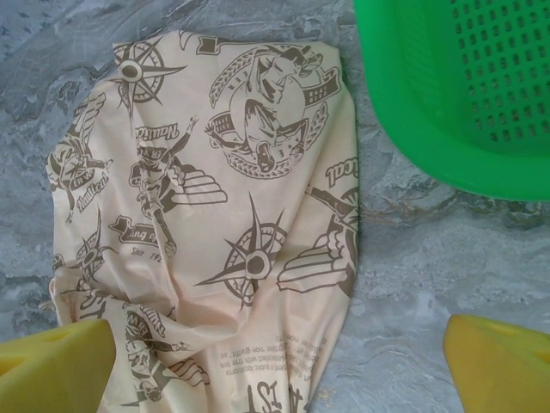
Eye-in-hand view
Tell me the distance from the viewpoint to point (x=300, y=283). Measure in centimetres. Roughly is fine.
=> About 26cm.
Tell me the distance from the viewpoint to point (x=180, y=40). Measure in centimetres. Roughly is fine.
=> About 33cm.
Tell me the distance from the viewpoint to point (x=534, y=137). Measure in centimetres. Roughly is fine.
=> About 20cm.
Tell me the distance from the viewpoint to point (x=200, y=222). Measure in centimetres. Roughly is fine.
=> About 32cm.
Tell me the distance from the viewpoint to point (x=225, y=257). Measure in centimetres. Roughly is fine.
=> About 29cm.
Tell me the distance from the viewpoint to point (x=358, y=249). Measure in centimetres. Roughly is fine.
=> About 25cm.
